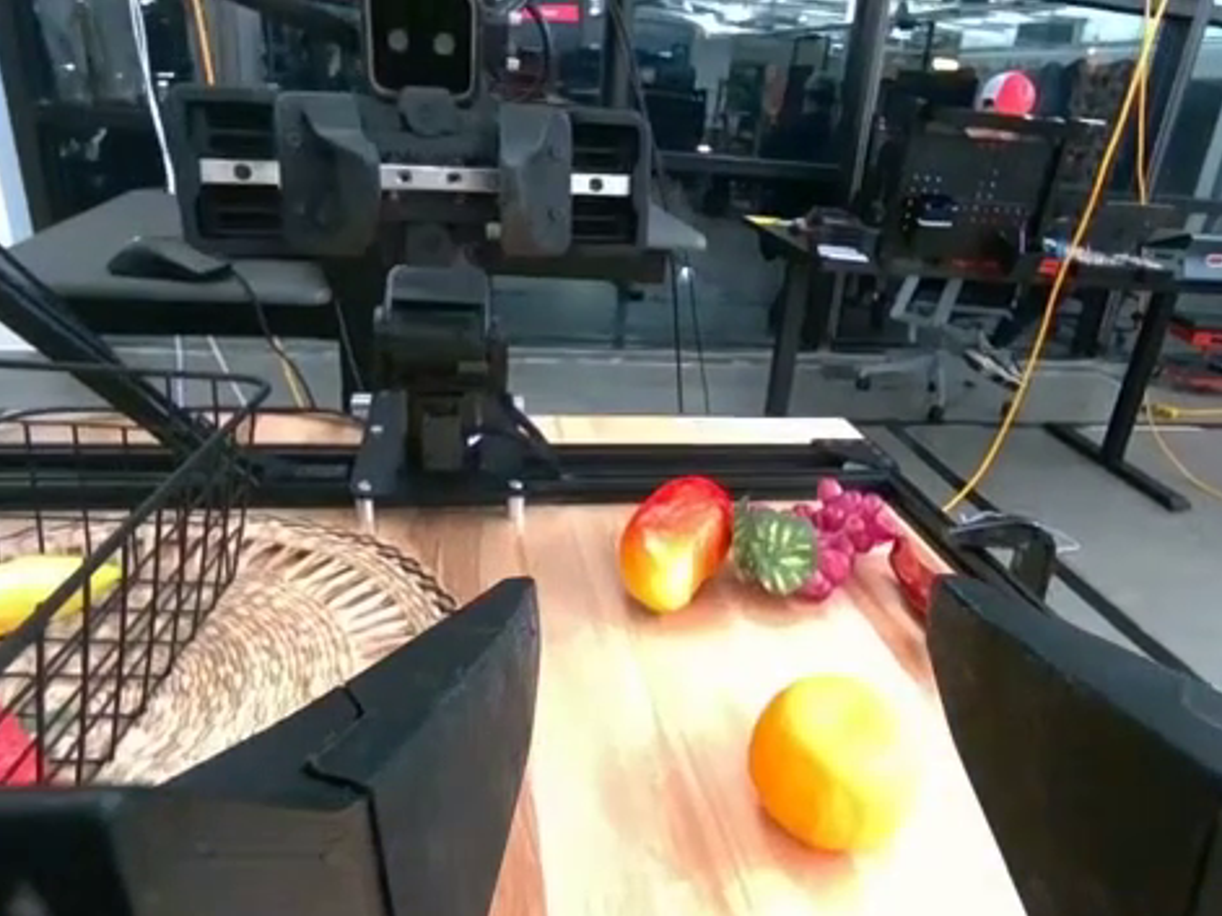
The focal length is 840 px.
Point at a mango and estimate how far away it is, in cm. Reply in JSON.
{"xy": [678, 541], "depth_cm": 52.3}
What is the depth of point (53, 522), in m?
0.542
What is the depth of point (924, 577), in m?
0.554
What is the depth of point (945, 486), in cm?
283.0
